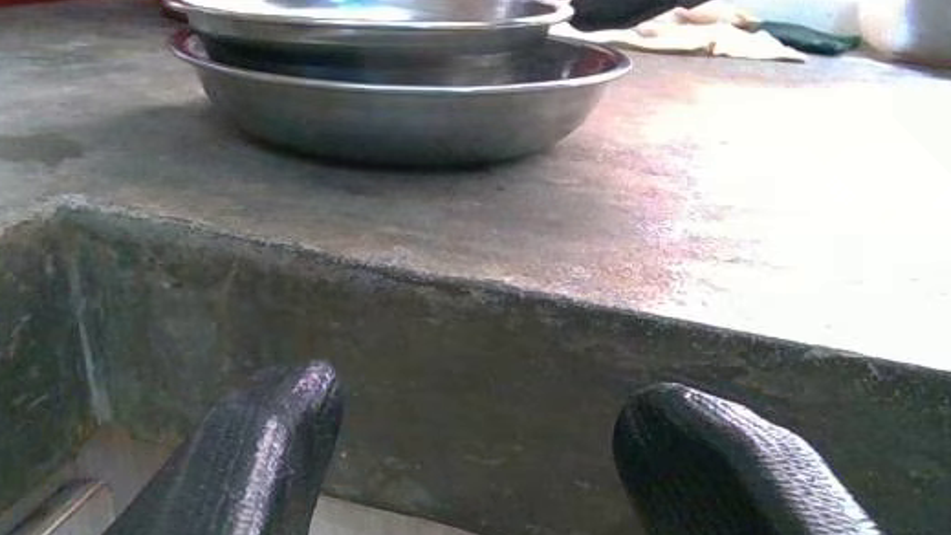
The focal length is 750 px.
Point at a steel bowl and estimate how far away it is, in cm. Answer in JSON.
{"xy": [499, 107], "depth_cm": 22.1}
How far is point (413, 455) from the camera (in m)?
0.200
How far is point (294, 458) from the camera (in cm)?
7.8
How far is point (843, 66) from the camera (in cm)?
50.3
